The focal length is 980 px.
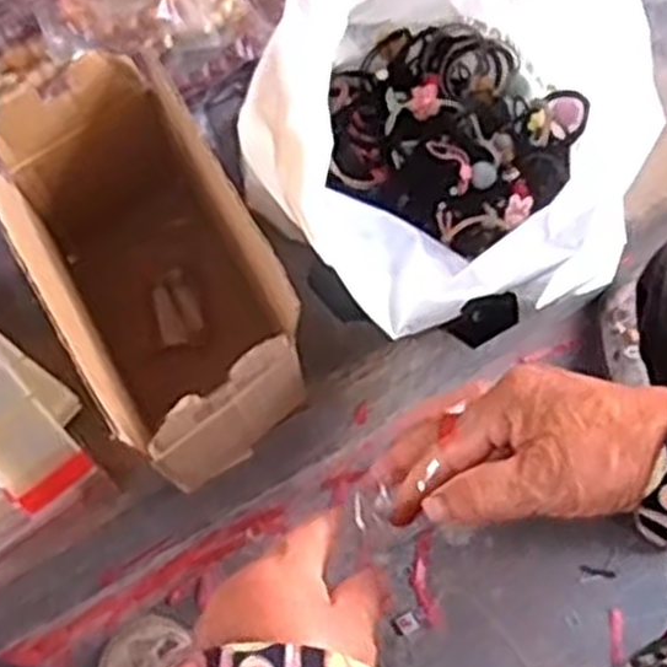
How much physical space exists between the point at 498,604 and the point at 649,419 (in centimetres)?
50.4

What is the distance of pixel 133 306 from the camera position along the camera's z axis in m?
0.70

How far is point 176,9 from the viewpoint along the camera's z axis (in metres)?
0.70

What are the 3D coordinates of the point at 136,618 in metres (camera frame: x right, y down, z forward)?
(-0.161, 0.237, 0.828)

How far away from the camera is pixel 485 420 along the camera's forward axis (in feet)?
1.31

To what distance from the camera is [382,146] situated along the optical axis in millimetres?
715

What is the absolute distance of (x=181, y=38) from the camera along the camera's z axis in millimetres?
713

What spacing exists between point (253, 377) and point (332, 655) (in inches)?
8.30

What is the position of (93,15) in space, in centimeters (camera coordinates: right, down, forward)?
(-16.0, -21.4, 68.5)

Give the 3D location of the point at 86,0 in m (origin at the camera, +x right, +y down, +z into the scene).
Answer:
(-0.166, -0.226, 0.692)

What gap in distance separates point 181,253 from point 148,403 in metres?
0.11

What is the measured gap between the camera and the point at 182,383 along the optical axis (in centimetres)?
70.5

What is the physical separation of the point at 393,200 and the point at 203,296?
0.506ft

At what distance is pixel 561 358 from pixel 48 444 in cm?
45.9

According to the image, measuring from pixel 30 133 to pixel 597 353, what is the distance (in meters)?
0.54

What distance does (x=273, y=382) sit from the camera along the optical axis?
589 millimetres

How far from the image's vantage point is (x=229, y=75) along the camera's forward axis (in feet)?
2.38

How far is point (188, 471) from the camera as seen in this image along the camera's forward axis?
2.056ft
